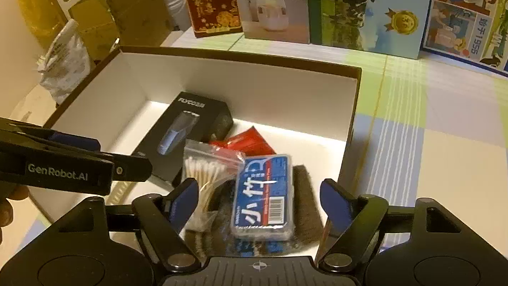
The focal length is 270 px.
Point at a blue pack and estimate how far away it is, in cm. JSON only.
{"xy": [262, 211], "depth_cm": 22.6}
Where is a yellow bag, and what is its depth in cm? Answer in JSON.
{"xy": [42, 14], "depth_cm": 95.1}
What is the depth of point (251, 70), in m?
0.290
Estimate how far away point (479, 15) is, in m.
0.313
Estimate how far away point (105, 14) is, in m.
0.882
